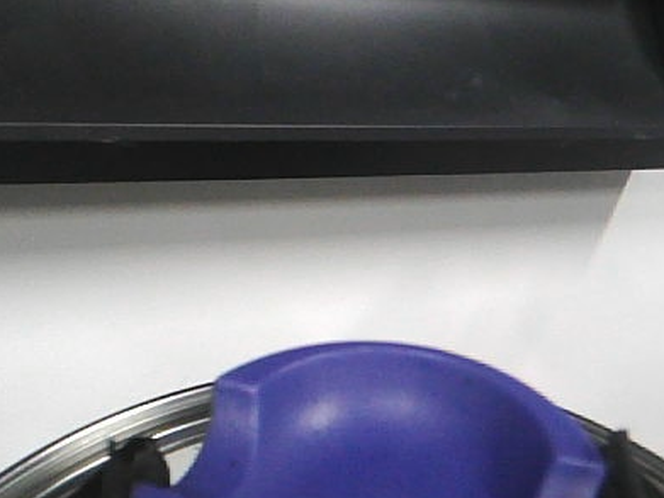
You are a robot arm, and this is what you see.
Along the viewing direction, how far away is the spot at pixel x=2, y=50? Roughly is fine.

31 centimeters

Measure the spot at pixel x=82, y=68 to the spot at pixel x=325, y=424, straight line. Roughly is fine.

24 centimeters

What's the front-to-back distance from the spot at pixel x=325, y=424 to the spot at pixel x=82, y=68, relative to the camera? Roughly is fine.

21 centimeters

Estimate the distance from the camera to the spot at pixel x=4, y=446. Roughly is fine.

39 centimeters

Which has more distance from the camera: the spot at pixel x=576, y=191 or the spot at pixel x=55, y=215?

The spot at pixel x=576, y=191

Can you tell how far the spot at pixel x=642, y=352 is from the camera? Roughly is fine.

55 centimeters

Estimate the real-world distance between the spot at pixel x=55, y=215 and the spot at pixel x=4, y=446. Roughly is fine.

11 centimeters

